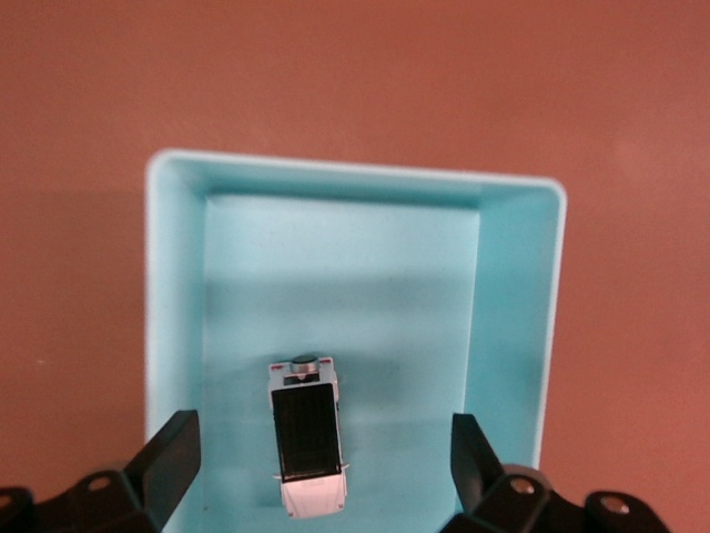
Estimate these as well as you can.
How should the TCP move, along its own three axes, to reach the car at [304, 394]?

Left 2.5 cm; down 4.4 cm; forward 13.3 cm.

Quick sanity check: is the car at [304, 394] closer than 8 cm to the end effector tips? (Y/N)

N.

